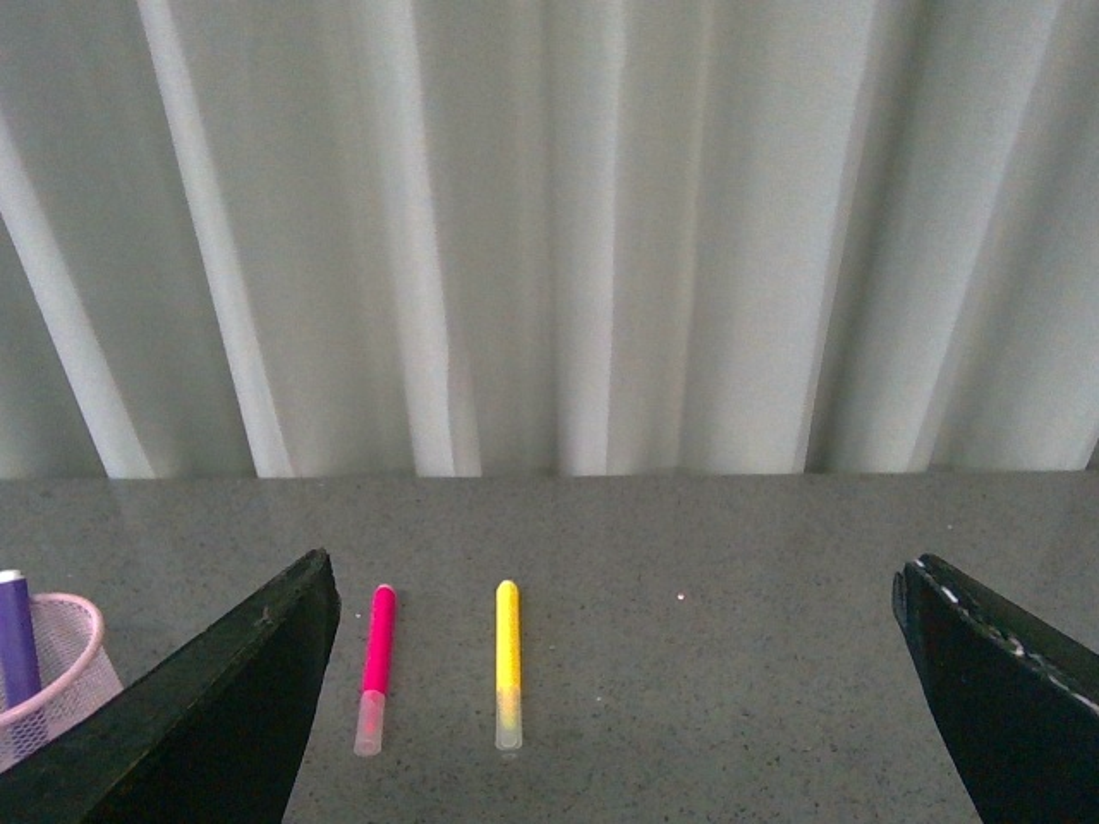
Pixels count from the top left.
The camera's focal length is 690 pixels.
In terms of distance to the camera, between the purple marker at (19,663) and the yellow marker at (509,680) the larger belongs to the yellow marker.
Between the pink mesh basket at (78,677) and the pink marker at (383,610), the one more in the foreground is the pink mesh basket.
